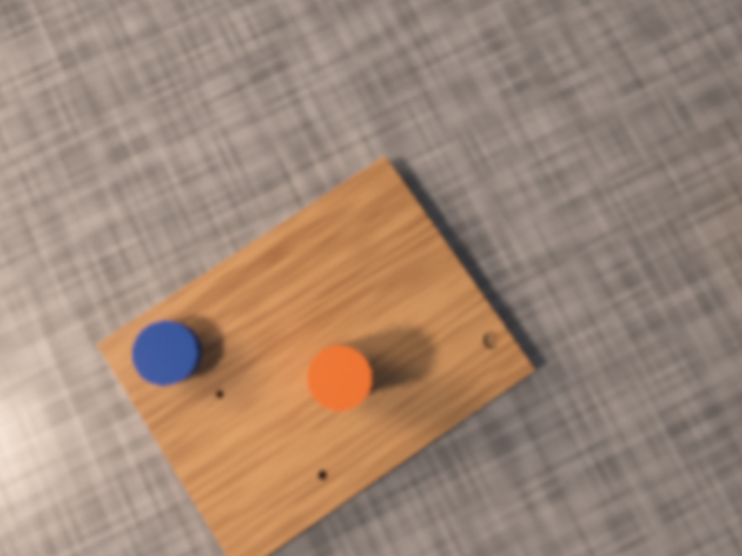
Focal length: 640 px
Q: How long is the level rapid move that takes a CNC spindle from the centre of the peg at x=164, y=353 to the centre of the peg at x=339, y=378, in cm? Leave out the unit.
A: 8.1
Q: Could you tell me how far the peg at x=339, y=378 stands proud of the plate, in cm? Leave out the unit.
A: 4.7
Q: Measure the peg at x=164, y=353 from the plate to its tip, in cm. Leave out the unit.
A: 1.6
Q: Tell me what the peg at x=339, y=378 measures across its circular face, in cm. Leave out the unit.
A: 2.6
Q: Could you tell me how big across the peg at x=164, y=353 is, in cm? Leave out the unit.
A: 3.0
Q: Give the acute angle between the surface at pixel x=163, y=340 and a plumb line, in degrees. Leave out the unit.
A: 90
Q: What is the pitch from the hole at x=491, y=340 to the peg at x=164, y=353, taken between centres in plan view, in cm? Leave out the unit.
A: 15.5
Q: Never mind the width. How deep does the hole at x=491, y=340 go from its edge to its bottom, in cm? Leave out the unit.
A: 0.4
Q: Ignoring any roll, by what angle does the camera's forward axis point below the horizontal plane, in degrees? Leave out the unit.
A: 83
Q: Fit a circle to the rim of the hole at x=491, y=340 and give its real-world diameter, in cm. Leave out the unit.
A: 0.9
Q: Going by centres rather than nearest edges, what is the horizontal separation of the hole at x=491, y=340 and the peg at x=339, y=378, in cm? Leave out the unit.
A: 7.6
